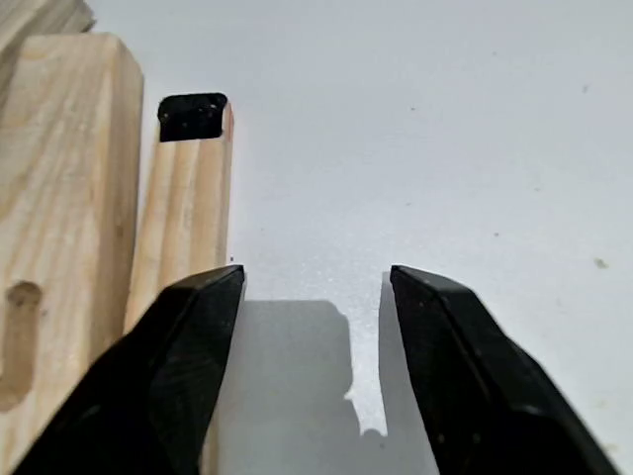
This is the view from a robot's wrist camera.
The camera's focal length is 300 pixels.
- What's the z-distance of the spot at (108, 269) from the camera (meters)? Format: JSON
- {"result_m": 0.100}
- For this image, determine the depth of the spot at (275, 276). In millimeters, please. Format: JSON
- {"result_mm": 109}
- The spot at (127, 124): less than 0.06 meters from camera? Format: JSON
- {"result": false}
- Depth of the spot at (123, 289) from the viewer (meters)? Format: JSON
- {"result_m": 0.106}
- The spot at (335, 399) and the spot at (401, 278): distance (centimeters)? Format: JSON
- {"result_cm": 4.4}
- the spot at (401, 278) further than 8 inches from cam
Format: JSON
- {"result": false}
